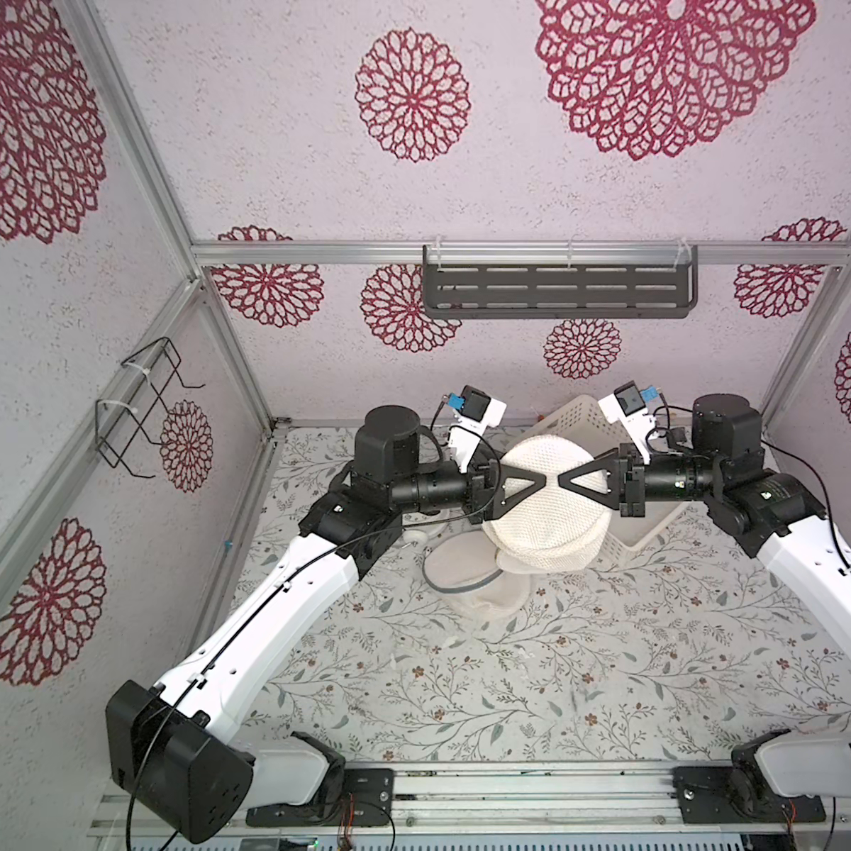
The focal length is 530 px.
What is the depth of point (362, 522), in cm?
52.5
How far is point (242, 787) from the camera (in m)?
0.452
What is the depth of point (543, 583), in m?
0.975
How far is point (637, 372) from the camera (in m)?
1.201
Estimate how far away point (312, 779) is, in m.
0.624
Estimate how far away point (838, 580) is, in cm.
47.0
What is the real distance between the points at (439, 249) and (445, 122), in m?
0.189
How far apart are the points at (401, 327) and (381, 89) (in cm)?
41.8
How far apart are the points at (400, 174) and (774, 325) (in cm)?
80.3
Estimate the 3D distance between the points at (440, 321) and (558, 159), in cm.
37.4
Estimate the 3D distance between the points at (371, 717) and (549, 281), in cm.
80.2
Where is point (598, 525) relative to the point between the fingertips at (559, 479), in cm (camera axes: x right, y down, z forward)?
4.8, 5.7, 0.0
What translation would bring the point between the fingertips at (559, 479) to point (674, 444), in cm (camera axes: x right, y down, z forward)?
12.4, -4.1, -5.6
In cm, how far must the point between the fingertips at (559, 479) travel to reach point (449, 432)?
15.4
